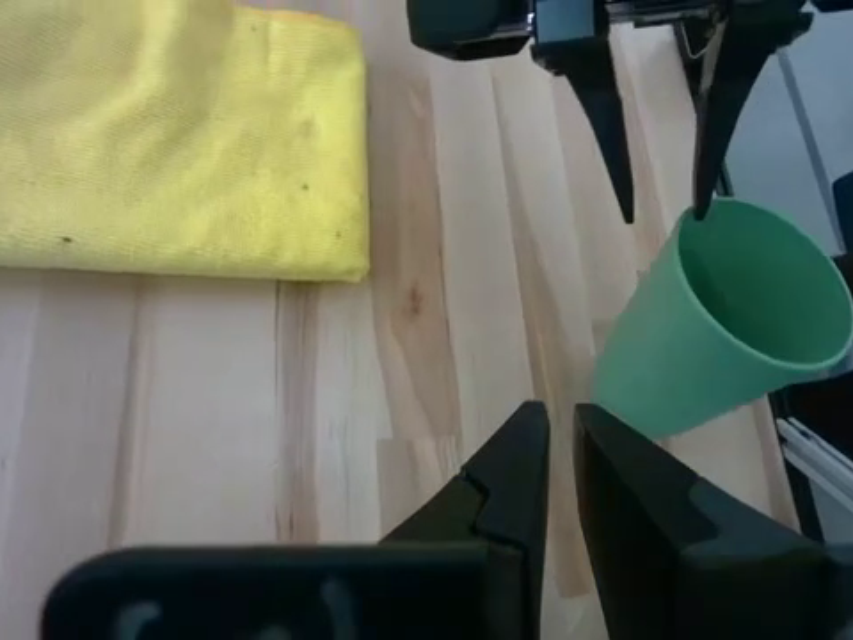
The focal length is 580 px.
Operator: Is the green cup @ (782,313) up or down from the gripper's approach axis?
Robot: down
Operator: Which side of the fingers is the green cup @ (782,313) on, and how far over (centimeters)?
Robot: right: 11.5
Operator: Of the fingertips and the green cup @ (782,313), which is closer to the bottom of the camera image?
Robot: the fingertips
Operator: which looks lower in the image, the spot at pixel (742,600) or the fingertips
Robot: the spot at pixel (742,600)
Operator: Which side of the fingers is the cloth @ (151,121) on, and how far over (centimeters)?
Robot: left: 16.5
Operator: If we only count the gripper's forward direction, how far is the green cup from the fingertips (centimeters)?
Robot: 15.4
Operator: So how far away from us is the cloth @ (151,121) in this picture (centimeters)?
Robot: 24.6
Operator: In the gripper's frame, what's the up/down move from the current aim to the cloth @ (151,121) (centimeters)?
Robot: up: 5.4
